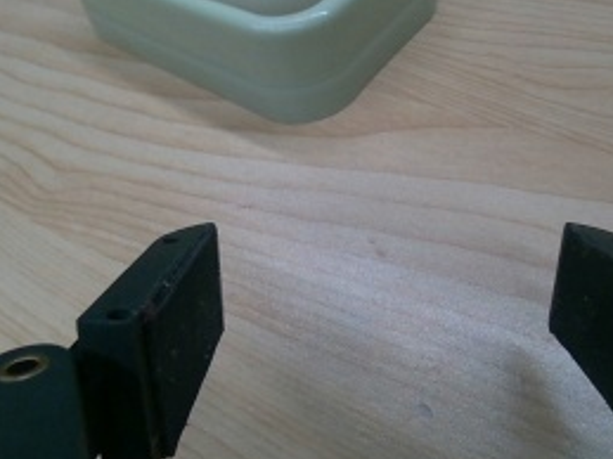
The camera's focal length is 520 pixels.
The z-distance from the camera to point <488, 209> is five inches.
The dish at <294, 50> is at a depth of six inches.
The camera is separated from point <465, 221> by five inches.
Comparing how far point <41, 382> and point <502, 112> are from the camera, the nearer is point <41, 382>.
